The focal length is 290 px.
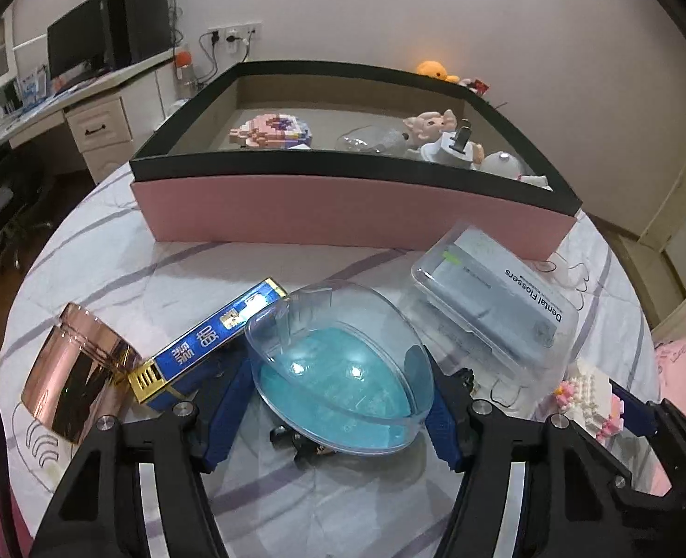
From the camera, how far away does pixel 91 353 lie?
0.071m

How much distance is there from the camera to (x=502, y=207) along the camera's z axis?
0.445ft

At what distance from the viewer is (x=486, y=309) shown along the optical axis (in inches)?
4.28

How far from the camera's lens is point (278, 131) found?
7.05 inches

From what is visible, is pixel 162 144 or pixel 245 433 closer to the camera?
pixel 245 433

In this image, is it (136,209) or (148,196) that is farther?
(136,209)

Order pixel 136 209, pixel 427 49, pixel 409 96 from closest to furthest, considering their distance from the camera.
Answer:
pixel 136 209
pixel 409 96
pixel 427 49

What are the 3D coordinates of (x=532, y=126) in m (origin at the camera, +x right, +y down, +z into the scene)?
(1.032, -0.811, 1.124)

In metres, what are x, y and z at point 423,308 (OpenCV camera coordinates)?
(0.040, 0.015, 0.139)

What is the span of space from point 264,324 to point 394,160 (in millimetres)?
89

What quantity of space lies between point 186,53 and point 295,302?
1.315m

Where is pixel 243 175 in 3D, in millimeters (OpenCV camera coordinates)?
(-45, -47, 119)

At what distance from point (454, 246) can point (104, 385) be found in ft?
0.525

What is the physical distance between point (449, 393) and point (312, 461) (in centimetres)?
5.6

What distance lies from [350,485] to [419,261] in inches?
3.76

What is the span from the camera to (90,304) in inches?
4.44

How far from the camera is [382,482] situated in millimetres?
89

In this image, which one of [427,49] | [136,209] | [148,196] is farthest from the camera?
[427,49]

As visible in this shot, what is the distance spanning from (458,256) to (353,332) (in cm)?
5.8

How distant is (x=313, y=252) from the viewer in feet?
0.503

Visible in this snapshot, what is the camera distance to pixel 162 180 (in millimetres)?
114

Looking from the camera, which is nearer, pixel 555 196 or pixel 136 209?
pixel 555 196

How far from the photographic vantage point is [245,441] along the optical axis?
3.65 inches
